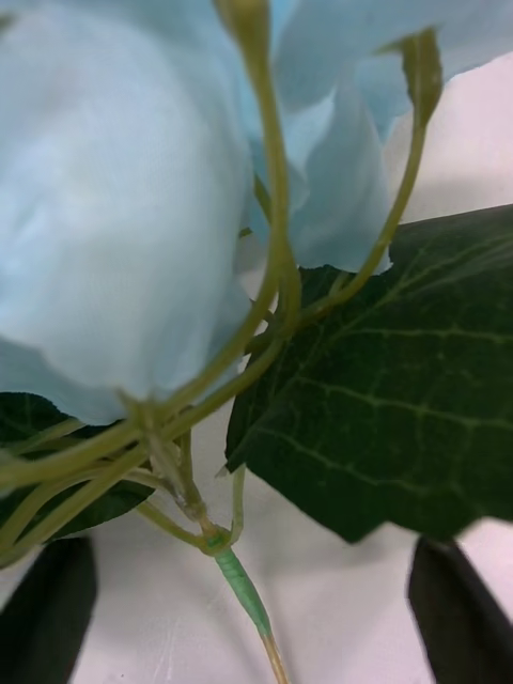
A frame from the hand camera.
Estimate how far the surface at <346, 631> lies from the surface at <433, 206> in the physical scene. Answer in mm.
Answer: 119 millimetres
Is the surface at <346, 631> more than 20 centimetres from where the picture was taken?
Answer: no
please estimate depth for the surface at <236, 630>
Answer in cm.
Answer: 11.4 centimetres
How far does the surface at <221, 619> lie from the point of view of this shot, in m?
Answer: 0.113 metres
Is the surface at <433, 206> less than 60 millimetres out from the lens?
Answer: no
